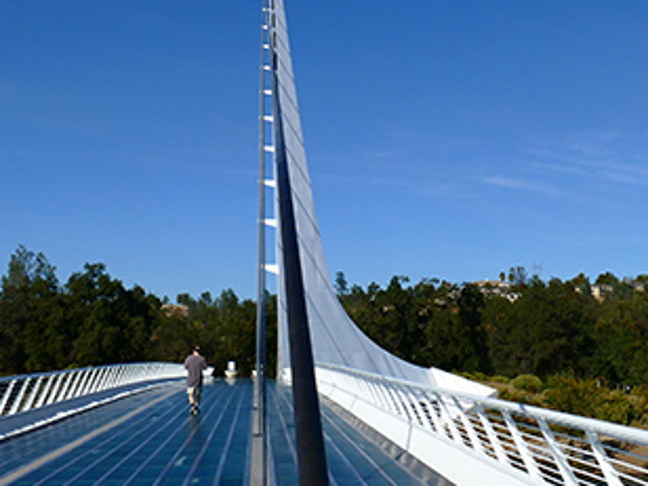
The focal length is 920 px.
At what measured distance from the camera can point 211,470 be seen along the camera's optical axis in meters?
11.3

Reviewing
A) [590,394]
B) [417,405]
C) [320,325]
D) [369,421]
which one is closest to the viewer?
[417,405]

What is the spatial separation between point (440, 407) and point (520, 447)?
15.2ft

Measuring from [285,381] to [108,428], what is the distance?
12.3 metres

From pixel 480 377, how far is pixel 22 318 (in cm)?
4563

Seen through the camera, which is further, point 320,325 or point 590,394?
point 590,394

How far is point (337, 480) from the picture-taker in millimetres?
10313

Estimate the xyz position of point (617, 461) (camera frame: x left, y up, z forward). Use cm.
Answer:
(-172, -128, 539)

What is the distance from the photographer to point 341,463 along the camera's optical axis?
39.5 ft

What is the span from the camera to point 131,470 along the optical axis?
450 inches

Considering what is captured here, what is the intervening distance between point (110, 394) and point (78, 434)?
13.2 meters

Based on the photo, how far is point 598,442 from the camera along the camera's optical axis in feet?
17.4

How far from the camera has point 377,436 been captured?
53.6 feet

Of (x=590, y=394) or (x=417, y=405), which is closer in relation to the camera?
(x=417, y=405)

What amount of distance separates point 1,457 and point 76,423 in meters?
6.54

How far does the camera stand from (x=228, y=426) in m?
18.3

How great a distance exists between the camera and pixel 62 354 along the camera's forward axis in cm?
7561

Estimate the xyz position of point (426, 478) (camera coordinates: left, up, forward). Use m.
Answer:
(-1.17, -2.70, 10.58)

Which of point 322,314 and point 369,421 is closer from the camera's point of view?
point 369,421

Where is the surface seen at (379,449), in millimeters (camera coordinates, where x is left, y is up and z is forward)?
(-862, -3168, 14204)

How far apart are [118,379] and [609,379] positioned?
5347cm

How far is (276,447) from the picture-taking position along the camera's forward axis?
14236 millimetres

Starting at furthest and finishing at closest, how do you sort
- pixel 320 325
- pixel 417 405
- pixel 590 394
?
pixel 590 394
pixel 320 325
pixel 417 405
